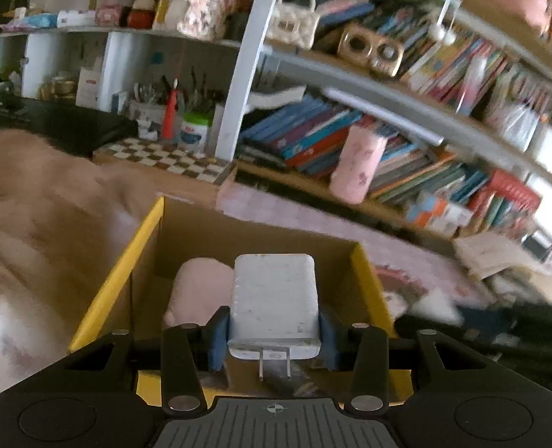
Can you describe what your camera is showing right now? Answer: My black gripper is holding a white, rounded, squarish object in front of an open yellow-edged box on a table, with shelves of books and small items behind it.
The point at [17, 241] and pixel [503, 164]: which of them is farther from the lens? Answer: Pixel [503, 164].
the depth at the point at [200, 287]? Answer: Approx. 29.6 cm.
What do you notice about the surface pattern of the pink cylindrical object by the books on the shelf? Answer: Small, pale speckles or spots
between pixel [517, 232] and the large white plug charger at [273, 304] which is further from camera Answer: Pixel [517, 232].
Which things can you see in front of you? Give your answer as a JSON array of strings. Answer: ["black gripper", "white squarish object with rounded corners", "open yellow-edged box", "pale pink object in the box", "table", "books", "shelves", "pink cylindrical object"]
